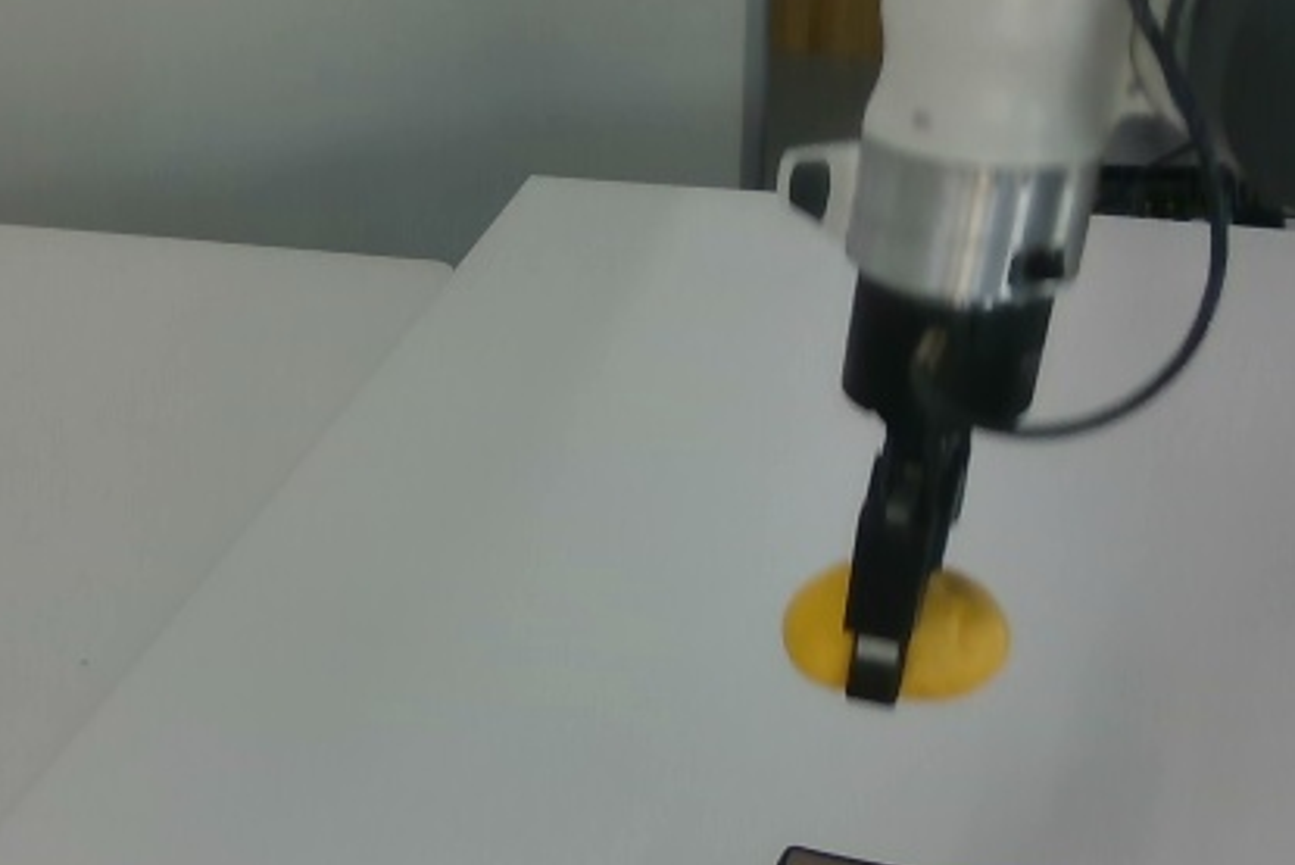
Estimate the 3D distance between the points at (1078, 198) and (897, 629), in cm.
17.4
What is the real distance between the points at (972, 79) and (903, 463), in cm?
14.9
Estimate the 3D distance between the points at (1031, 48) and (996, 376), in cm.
12.4
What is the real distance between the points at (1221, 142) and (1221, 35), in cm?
3.4
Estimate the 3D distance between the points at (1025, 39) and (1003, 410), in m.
0.143
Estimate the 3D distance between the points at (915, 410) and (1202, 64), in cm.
15.9
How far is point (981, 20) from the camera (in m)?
0.647
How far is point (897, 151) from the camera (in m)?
0.695
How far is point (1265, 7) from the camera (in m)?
0.594
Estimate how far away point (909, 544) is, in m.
0.727
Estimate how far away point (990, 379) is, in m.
0.721
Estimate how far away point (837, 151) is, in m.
0.736
